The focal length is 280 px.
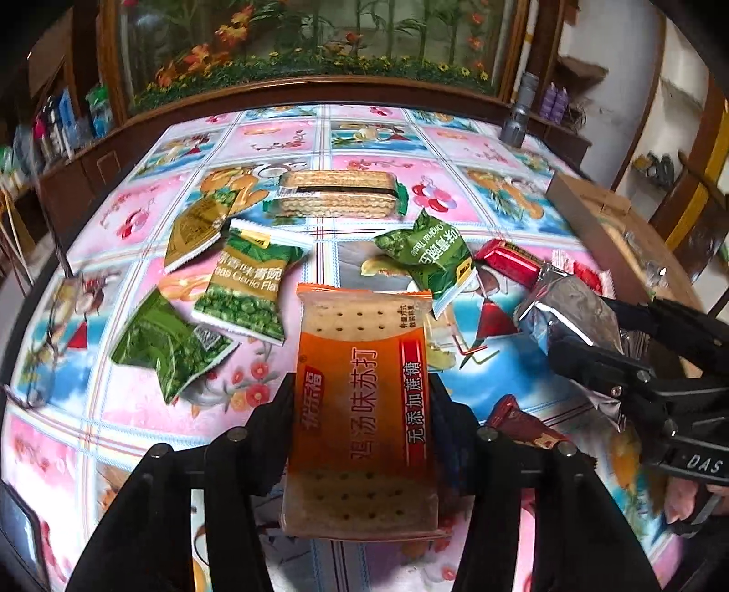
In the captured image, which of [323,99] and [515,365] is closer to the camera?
[515,365]

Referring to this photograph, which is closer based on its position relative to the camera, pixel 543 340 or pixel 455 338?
pixel 543 340

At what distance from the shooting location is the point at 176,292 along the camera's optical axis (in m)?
0.15

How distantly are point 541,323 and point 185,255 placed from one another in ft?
0.68

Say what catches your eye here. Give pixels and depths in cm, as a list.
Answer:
- tablecloth (137, 410): 10.7 cm
- wafer pack (337, 194): 19.3 cm
- orange cracker pack (362, 396): 10.4 cm

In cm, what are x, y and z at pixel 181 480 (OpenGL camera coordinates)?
(-5.5, -5.2, -5.9)

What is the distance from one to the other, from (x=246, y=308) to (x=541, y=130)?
1561mm

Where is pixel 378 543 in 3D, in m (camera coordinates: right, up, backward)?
(0.007, -0.098, -0.085)

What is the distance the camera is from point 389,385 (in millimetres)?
107

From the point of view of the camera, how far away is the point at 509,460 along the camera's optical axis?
2.47 inches

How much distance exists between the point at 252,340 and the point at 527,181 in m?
0.37

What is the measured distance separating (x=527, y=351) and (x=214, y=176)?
0.33m

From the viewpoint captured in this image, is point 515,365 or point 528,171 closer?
point 515,365

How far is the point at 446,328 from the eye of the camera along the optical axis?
0.503 ft

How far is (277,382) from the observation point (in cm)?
12.8

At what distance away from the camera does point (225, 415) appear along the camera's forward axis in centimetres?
11.5

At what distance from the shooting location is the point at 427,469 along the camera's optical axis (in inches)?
3.48

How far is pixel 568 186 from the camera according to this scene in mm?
229
